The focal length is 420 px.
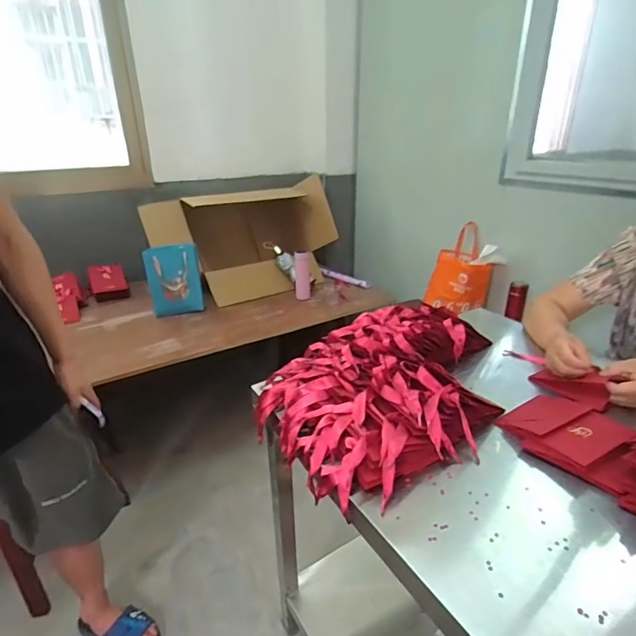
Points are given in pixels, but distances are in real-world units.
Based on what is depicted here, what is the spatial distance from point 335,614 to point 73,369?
88.4cm

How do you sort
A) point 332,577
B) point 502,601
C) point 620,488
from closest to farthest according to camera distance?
1. point 502,601
2. point 620,488
3. point 332,577

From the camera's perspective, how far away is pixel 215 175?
216.5cm

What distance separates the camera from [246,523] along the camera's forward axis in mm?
1464

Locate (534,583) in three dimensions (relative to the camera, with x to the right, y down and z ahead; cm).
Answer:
(24.5, 29.9, 47.8)

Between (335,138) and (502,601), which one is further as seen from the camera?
(335,138)

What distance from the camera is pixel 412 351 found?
81.1cm

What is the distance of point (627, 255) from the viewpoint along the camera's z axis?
0.982m

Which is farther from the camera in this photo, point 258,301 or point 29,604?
point 258,301

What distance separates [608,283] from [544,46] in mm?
894

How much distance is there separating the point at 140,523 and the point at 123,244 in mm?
1321

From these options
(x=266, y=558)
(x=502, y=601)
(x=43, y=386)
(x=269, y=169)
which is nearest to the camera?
(x=502, y=601)

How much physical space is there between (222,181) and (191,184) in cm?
16.1

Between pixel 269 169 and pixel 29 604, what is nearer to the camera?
pixel 29 604

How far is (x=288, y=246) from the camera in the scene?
226.4 centimetres

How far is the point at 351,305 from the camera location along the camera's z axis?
188.1 centimetres

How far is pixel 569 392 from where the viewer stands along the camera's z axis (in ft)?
2.630

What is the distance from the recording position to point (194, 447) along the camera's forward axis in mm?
2112

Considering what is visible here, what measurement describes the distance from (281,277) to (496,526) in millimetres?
1562

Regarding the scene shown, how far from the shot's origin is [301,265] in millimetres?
1891

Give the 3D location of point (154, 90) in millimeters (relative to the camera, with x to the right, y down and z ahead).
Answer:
(-741, -1029, 1922)

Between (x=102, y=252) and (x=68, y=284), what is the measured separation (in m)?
0.392

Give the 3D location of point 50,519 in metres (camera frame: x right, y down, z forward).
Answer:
(-0.536, 0.405, 0.850)
